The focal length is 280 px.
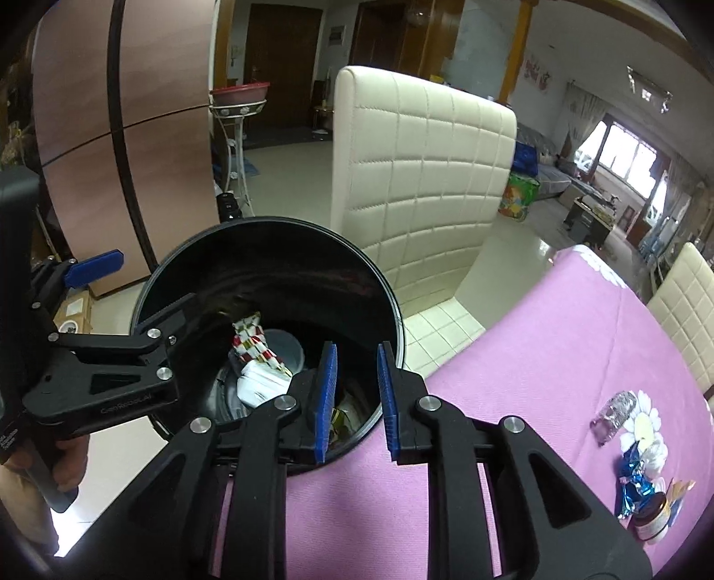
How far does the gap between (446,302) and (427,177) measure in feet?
1.333

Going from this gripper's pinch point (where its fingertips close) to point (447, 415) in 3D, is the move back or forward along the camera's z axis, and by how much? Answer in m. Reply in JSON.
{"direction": "back", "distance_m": 0.058}

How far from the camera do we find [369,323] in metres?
0.246

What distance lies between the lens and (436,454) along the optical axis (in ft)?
0.193

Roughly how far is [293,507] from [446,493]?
12.8 cm

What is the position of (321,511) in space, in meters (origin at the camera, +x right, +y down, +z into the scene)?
(-0.020, 0.133, 0.122)

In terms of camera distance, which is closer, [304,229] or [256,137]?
[304,229]

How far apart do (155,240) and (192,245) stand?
1193 millimetres

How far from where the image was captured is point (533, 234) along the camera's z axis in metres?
2.232

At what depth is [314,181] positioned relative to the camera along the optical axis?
2.234 m

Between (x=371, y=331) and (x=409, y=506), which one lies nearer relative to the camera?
(x=409, y=506)

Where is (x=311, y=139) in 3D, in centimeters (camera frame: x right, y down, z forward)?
(-57.5, -188.0, 313.3)

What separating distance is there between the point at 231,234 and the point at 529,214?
317.5cm

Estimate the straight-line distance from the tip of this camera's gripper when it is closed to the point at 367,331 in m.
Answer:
0.120

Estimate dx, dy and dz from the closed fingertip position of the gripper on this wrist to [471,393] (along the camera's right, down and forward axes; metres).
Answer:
(0.091, 0.049, 0.066)

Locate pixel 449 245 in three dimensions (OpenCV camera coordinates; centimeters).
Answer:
(18.6, -8.3, 52.9)

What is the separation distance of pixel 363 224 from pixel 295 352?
0.622 ft

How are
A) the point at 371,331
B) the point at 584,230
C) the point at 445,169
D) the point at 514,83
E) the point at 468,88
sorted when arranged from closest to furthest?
1. the point at 371,331
2. the point at 445,169
3. the point at 514,83
4. the point at 468,88
5. the point at 584,230

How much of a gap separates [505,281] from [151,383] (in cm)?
187.4

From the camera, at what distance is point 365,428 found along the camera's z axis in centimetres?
16.2

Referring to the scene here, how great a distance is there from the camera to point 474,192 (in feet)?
1.517

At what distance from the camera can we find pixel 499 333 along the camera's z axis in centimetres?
24.9

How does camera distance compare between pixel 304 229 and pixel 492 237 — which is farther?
pixel 492 237

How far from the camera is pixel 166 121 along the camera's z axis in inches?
29.78

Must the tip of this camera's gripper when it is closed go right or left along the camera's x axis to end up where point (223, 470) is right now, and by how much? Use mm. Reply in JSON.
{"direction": "left", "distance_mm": 39}

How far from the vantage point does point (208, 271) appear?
245mm

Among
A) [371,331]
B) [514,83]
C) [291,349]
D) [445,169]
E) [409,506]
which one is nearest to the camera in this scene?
[409,506]
